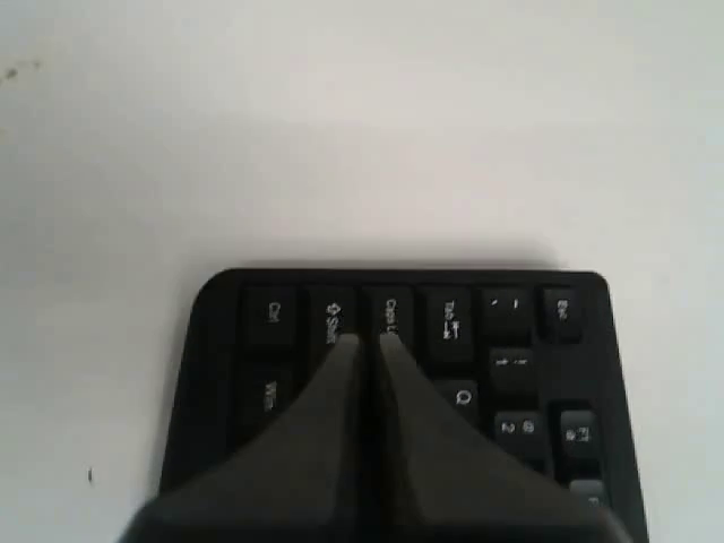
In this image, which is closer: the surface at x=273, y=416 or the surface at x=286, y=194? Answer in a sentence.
When the surface at x=273, y=416 and the surface at x=286, y=194 are compared by distance to the camera, the closer is the surface at x=273, y=416.
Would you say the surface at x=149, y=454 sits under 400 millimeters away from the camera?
yes
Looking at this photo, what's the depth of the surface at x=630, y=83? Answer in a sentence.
Seen from the camera, the surface at x=630, y=83 lies at a depth of 247 millimeters.
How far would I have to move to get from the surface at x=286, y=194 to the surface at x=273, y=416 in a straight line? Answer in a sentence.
A straight line from the surface at x=286, y=194 to the surface at x=273, y=416 would be 84 millimeters long.
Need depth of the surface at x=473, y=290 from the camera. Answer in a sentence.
The camera sees the surface at x=473, y=290 at a depth of 186 millimeters.
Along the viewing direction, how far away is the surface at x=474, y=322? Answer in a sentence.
The distance between the lens and the surface at x=474, y=322 is 182 millimeters.
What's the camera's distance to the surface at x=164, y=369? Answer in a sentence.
The distance between the lens and the surface at x=164, y=369 is 184 millimeters.
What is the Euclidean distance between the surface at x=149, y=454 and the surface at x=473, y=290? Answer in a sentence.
The direct distance between the surface at x=149, y=454 and the surface at x=473, y=290 works out to 115 millimeters.
